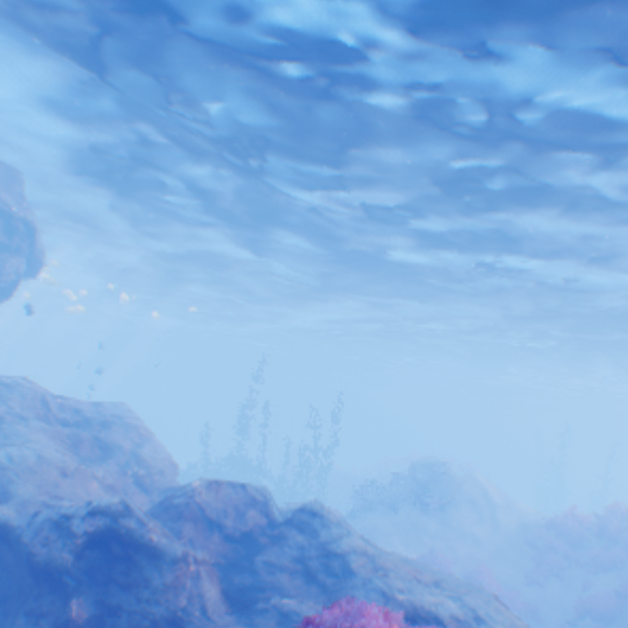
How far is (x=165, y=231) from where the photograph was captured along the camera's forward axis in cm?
3032

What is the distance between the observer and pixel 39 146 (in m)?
22.2

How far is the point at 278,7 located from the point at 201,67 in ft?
10.5

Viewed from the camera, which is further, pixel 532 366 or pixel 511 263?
pixel 532 366

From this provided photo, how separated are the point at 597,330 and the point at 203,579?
3100 cm

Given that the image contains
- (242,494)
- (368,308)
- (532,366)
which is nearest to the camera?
(242,494)

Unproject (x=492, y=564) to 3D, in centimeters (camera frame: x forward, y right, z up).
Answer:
(2495, 688, -966)

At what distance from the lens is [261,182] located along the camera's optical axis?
2200cm

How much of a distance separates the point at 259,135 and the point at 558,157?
755 centimetres

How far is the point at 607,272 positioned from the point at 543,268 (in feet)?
7.61

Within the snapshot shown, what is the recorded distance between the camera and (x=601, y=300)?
96.8 ft

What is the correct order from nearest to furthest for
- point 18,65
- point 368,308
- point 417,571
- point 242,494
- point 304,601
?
1. point 304,601
2. point 417,571
3. point 242,494
4. point 18,65
5. point 368,308

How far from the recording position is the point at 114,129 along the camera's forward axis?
19755 mm

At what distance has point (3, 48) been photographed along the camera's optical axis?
16.2m

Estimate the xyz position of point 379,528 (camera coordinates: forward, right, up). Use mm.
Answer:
(27279, 2754, -8927)

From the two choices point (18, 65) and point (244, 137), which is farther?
point (244, 137)

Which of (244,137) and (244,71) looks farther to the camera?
(244,137)

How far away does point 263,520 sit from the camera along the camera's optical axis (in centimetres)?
1303

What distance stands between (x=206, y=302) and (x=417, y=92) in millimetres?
35265

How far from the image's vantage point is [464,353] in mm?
53597

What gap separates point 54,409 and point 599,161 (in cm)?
1524

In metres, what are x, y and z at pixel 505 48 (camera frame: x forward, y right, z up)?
(12.66, 3.49, 4.70)

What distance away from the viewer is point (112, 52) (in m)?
15.5
